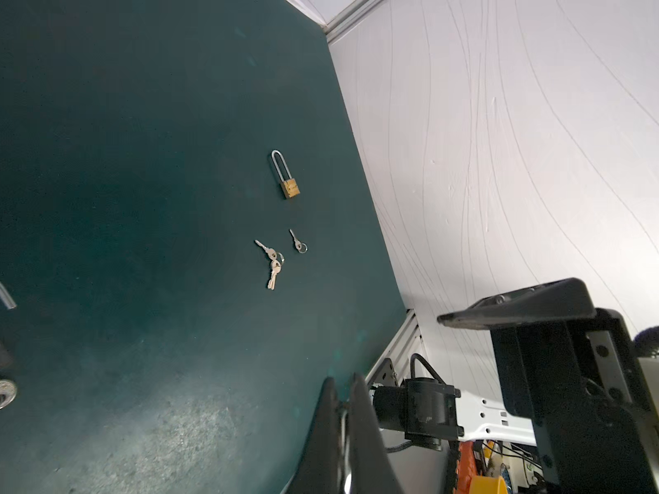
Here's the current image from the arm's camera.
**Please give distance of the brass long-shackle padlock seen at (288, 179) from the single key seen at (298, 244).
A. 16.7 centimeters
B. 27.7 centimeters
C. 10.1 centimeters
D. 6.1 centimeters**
C.

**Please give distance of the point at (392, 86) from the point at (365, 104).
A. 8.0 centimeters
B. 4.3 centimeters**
A.

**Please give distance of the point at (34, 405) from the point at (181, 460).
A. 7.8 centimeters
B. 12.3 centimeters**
B.

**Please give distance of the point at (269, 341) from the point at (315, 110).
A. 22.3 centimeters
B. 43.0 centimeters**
B.

